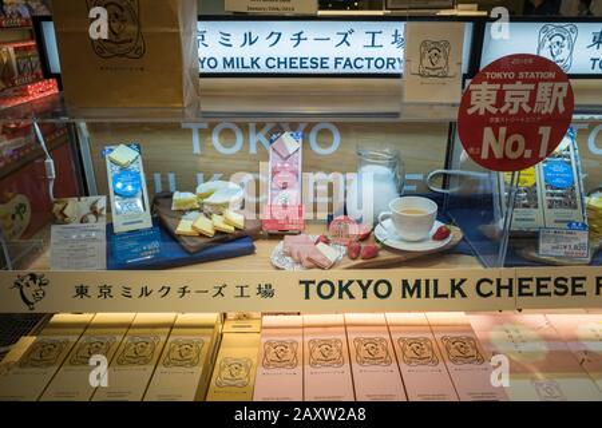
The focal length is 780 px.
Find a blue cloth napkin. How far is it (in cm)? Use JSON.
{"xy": [163, 250], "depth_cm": 138.6}
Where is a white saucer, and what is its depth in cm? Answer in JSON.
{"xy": [408, 245], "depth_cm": 140.2}
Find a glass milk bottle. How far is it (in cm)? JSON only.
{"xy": [373, 183], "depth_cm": 148.8}
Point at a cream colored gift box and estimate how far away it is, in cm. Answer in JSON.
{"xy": [82, 353], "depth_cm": 141.6}
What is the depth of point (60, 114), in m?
1.298
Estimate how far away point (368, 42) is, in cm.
141.2
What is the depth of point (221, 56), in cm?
142.6
